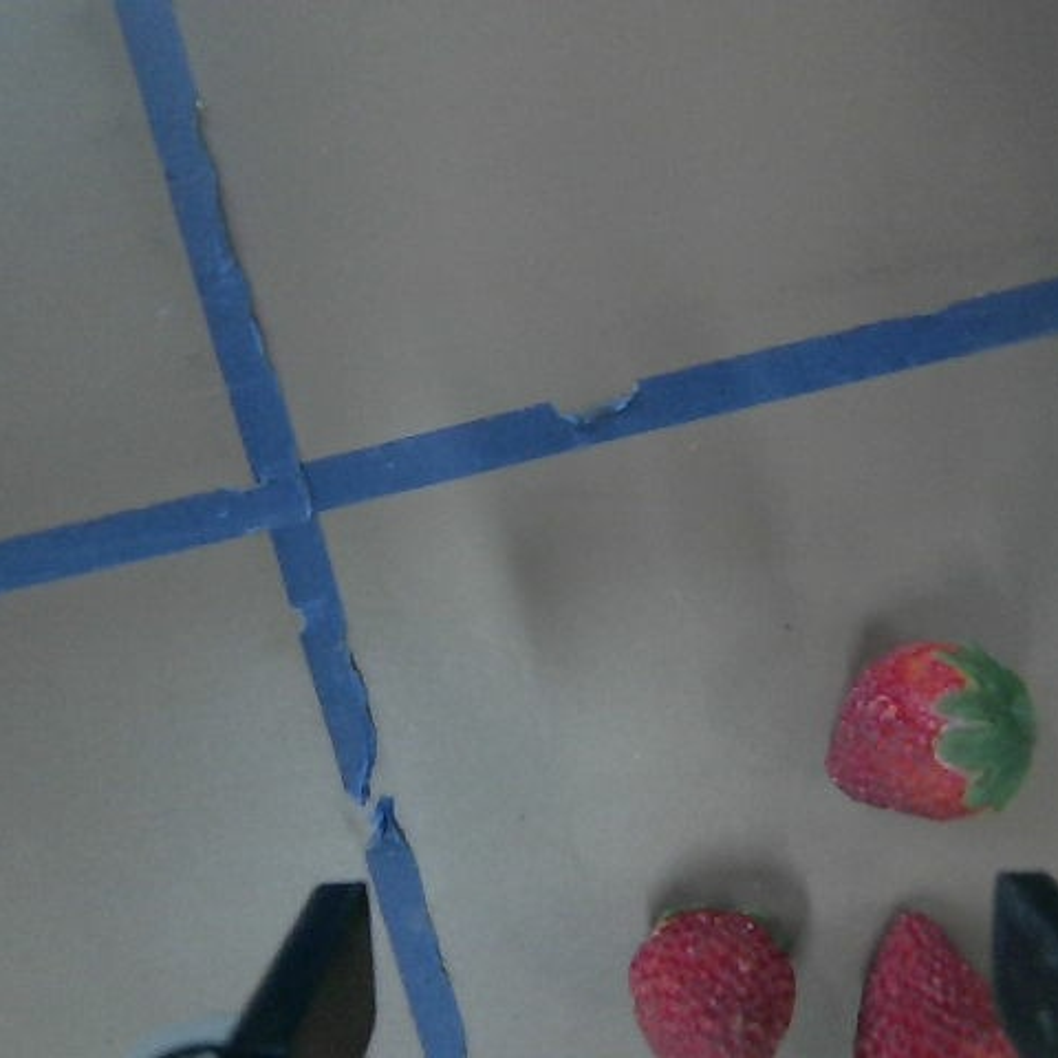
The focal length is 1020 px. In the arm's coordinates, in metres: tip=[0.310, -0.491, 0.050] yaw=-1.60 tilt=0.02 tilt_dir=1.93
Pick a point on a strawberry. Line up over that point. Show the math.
Strawberry: pixel (935, 728)
Where the gripper would land: (665, 795)
Gap right in the image ≈ 0.044 m
Gap up in the image ≈ 0.022 m
Image right, in the arm's axes = (cos(yaw), sin(yaw)) = (cos(-1.60), sin(-1.60)) = (-0.029, -1.000)
Image up, in the arm's axes = (-sin(yaw), cos(yaw)) = (1.000, -0.029)
Move = gap right × image right + gap up × image up = 0.044 × (-0.029, -1.000) + 0.022 × (1.000, -0.029) = (0.021, -0.045) m
Goal = tip + move = (0.310, -0.491) + (0.021, -0.045) = (0.331, -0.536) m
Length of the move = √(0.021² + (-0.045)²) = 0.050 m
Lined up before moving (within 0.02 m)? 0.050 ≥ 0.02, so no
